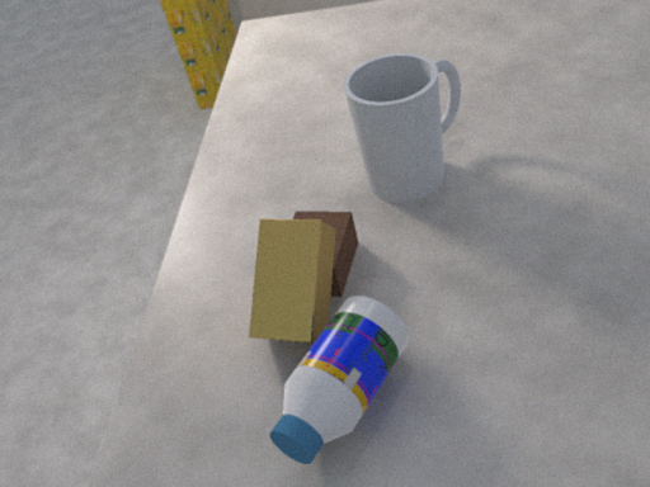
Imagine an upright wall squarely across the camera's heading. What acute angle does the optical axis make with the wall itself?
48 deg
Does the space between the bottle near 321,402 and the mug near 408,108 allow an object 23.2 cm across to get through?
no
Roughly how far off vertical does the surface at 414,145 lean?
3 deg
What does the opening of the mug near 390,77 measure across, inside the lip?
6.5 cm
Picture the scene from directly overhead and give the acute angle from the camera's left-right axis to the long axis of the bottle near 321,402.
58 deg
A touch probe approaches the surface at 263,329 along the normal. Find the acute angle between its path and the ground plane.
53 deg
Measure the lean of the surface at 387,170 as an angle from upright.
3 deg
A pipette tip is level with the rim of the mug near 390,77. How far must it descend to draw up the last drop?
9.7 cm
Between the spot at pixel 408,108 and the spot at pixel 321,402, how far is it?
23.5 cm
